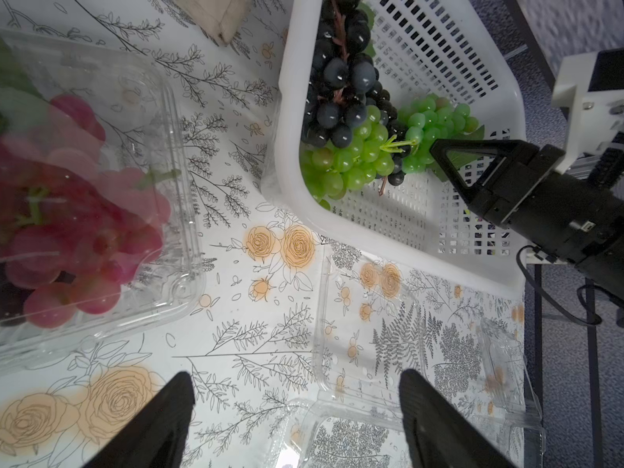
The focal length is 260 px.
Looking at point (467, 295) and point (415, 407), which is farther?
point (467, 295)

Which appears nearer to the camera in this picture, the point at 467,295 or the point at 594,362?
the point at 467,295

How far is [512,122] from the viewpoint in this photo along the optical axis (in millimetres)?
363

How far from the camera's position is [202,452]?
0.191m

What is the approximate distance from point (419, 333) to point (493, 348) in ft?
0.811

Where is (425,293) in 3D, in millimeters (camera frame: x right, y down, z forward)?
(159, 80, 389)

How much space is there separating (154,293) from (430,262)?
0.201 meters

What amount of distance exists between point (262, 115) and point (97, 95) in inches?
4.89

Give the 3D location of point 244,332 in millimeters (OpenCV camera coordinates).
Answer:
(-57, 77, 218)

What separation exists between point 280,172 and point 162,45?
15.7cm

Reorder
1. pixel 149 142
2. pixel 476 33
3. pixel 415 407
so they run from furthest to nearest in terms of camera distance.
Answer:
pixel 476 33 → pixel 149 142 → pixel 415 407

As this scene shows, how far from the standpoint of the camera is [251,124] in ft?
0.764

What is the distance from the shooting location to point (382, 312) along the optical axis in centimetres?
32.8

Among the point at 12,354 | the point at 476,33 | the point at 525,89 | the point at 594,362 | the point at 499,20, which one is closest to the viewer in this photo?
the point at 12,354

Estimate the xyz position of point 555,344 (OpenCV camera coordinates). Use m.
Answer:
(0.537, 0.231, 0.628)

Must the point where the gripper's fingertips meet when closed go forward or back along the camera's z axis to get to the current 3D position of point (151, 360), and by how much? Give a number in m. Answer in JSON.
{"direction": "forward", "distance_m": 0.079}

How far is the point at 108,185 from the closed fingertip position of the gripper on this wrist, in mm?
112

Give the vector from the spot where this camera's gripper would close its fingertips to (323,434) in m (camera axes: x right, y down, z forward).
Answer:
(0.017, 0.134, 0.166)

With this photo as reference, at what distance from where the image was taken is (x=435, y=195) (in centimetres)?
40.2

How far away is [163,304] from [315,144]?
16.3 cm

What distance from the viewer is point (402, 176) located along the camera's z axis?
311 millimetres

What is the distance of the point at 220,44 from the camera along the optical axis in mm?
218

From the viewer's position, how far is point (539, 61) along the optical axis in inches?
17.43

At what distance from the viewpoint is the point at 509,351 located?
0.559 metres

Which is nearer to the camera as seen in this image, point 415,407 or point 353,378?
point 415,407

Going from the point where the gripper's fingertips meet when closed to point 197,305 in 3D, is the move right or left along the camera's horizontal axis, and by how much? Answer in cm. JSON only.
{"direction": "left", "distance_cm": 8.1}

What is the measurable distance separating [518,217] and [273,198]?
0.205 m
